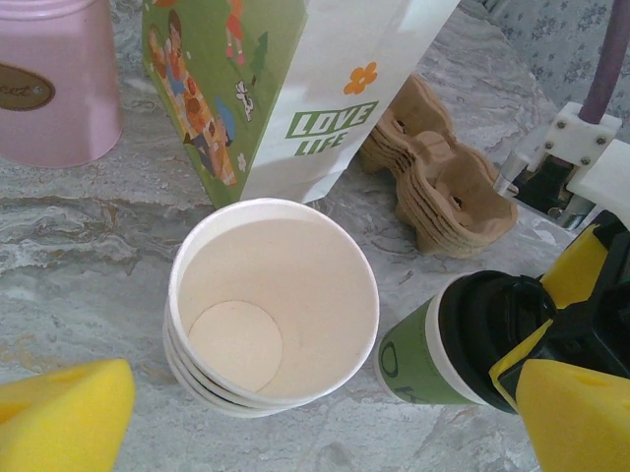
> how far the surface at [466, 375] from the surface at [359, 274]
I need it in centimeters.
Somewhere around 10.2 centimeters.
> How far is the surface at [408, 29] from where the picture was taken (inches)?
It's about 8.8 inches away.
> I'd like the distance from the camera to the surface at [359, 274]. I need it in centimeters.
Roughly 18.1 centimeters from the viewpoint.
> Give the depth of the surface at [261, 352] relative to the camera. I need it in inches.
9.8 inches.
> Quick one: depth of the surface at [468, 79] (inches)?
Estimated at 24.1 inches.
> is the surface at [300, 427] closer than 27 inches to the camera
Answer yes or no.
yes
